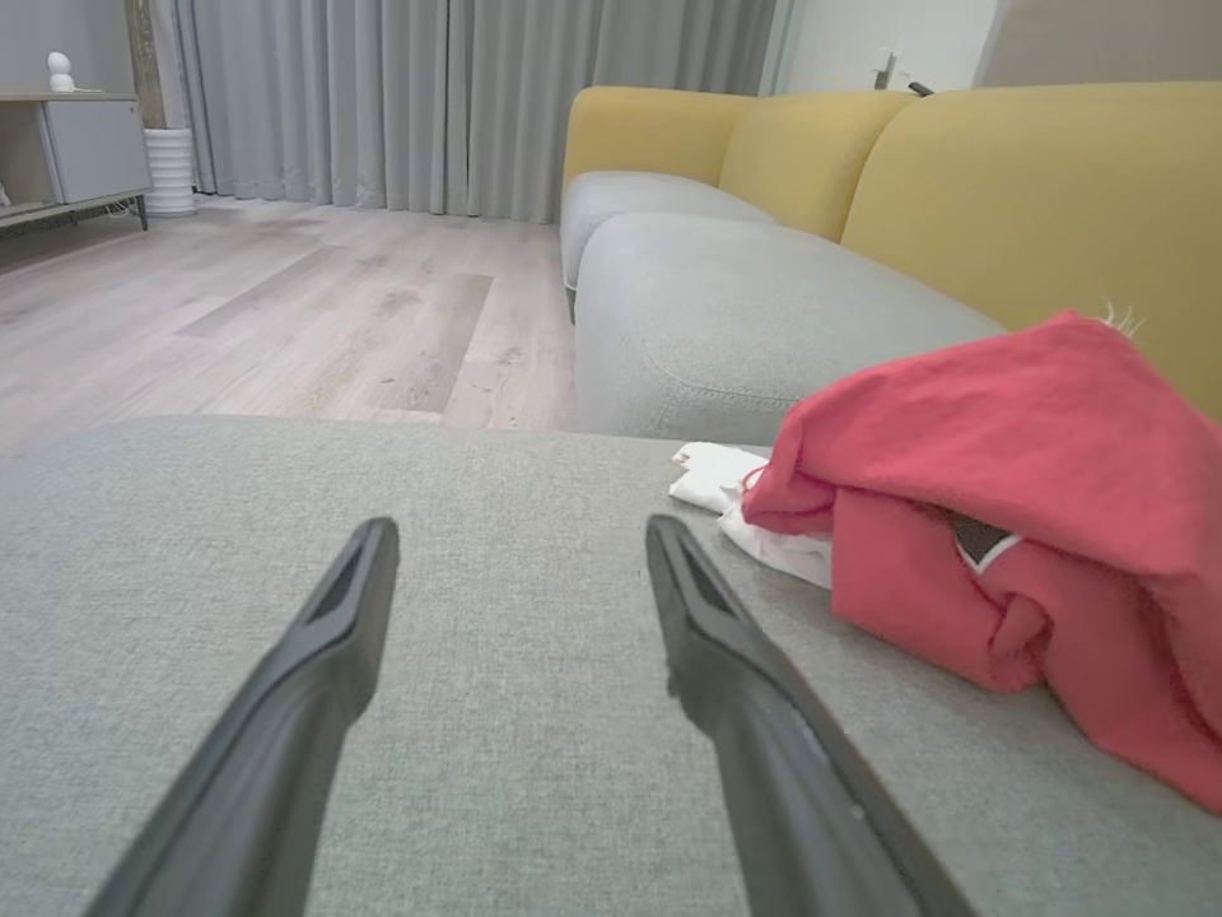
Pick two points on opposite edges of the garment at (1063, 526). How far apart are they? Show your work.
Actual size ~ 12.3 cm
Edge pixels: (981, 686), (1149, 362)
Size in the image = sqrt((1149 - 981)**2 + (686 - 362)**2) = 365 px
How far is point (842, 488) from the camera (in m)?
0.22
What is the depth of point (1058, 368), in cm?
20.0
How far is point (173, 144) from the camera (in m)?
2.59
